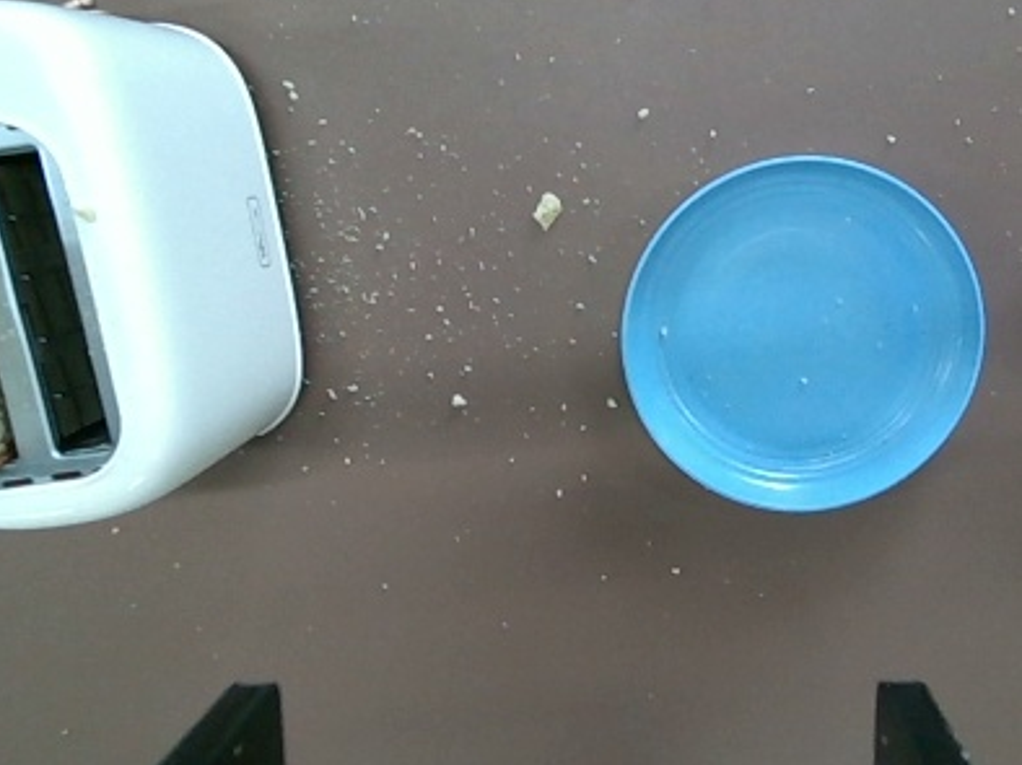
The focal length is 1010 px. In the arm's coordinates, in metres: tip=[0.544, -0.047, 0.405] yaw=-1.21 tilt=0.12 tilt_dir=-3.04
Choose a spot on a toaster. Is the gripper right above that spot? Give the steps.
Toaster: pixel (86, 138)
Where the gripper would land: (650, 290)
Offset right in the image: about -0.220 m
Offset up in the image: about 0.091 m
Image right, in the arm's axes = (cos(yaw), sin(yaw)) = (cos(-1.21), sin(-1.21)) = (0.353, -0.936)
Image up, in the arm's axes = (-sin(yaw), cos(yaw)) = (0.936, 0.353)
Move = offset right * image right + offset up * image up = -0.220 * (0.353, -0.936) + 0.091 * (0.936, 0.353) = (0.008, 0.238) m
New position = tip + move = (0.544, -0.047) + (0.008, 0.238) = (0.552, 0.191) m
Length of the move = sqrt(0.008^2 + 0.238^2) = 0.238 m
Lined up (within 0.02 m)? 0.238 >= 0.02, so no
